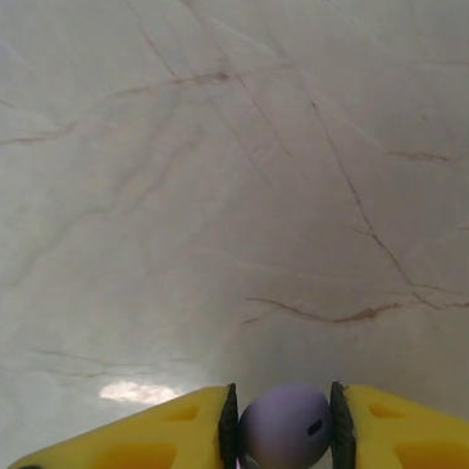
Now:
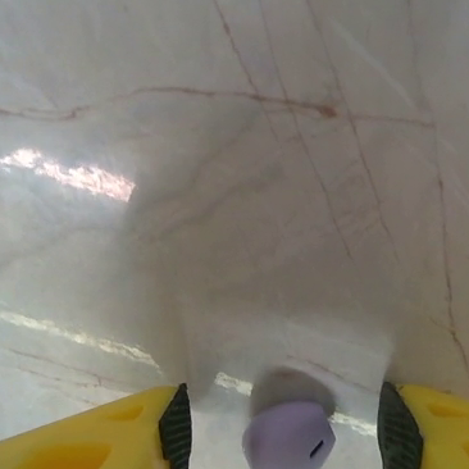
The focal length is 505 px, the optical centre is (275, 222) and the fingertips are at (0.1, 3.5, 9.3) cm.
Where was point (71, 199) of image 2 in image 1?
[72, 194]
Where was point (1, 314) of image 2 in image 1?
[31, 313]
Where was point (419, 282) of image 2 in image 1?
[329, 194]
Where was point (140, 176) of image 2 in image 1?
[114, 162]
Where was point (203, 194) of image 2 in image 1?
[156, 163]
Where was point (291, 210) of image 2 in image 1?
[217, 158]
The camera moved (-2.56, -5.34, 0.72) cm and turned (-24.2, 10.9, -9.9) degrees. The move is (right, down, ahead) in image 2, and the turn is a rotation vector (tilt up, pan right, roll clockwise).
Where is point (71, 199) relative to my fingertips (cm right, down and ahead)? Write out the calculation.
Same point in image 1: (72, 194)
Lens distortion: small
With the camera's turn undone = (72, 194) rotated by (24.2, -10.9, 9.9) degrees = (-62, -114)
Parallax in y = -114 - 199 = -313 px
Pixels from centre = -114 - 222 = -336 px
Depth = (focal length * move down - pixels from centre * move ahead) / parallax = (505 * (-5.34) - (-336) * 0.72) / (-313) = (-2696.7 - (-241.92)) / (-313) = -2454.78 / (-313) = 7.8 cm
Right of the camera = (x - centre x) * depth / focal length = (71 - 275) * 7.8 / 505 = -3.2 cm
Down from the camera = (y - centre y) * depth / focal length = (199 - 222) * 7.8 / 505 = -0.4 cm
Offset = (right, down, depth) - fingertips = (-3.2, -0.4, 7.8) - (0.1, 3.5, 9.3) = (-3.3, -3.9, -1.5) cm
If I closed now, would that point be between the fingertips? no
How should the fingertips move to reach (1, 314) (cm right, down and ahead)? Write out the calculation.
Same point in image 1: (31, 313)
Lens distortion: small
With the camera's turn undone = (31, 313) rotated by (24.2, -10.9, 9.9) degrees = (-108, 34)
Parallax in y = 34 - 314 = -280 px
Pixels from centre = 34 - 222 = -188 px
Depth = (focal length * move down - pixels from centre * move ahead) / parallax = (505 * (-5.34) - (-188) * 0.72) / (-280) = (-2696.7 - (-135.36)) / (-280) = -2561.34 / (-280) = 9.1 cm
Right of the camera = (x - centre x) * depth / focal length = (1 - 275) * 9.1 / 505 = -4.9 cm
Down from the camera = (y - centre y) * depth / focal length = (314 - 222) * 9.1 / 505 = 1.7 cm
Offset = (right, down, depth) - fingertips = (-4.9, 1.7, 9.1) - (0.1, 3.5, 9.3) = (-5.0, -1.8, -0.2) cm
If I closed now, would that point be between the fingertips? no
